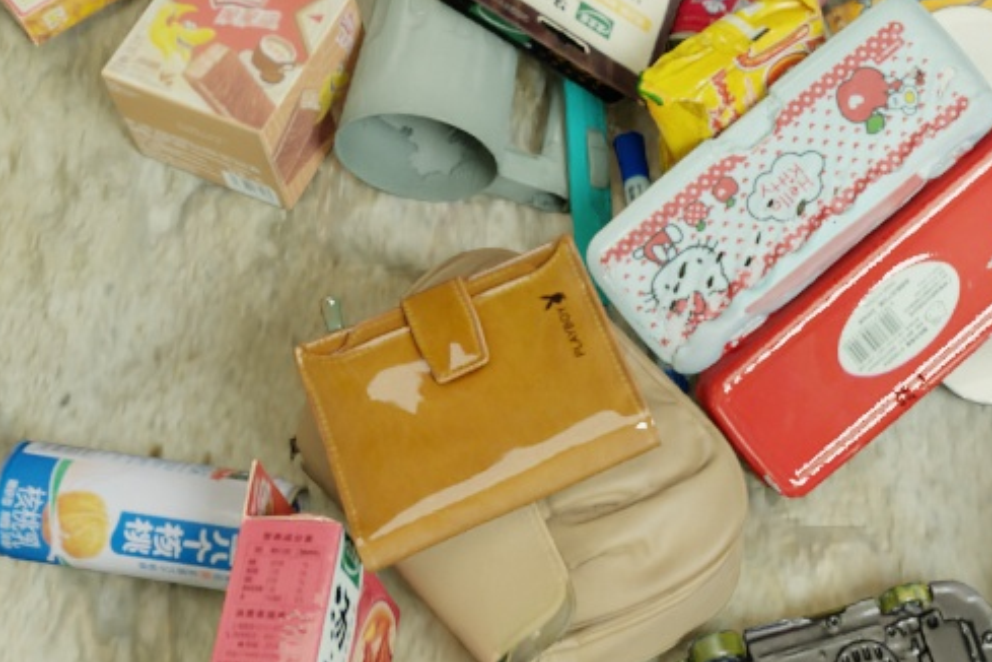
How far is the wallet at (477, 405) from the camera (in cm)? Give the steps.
Edge pixels: (326, 477), (621, 349)
Real size ~ 13.6 cm
Apparent size = sqrt((621 - 326)**2 + (477 - 349)**2) = 322 px
Focal length ~ 1860 px
Distance from the camera = focal length * real size / apparent size = 1860 * 13.6 / 322 = 78.6 cm
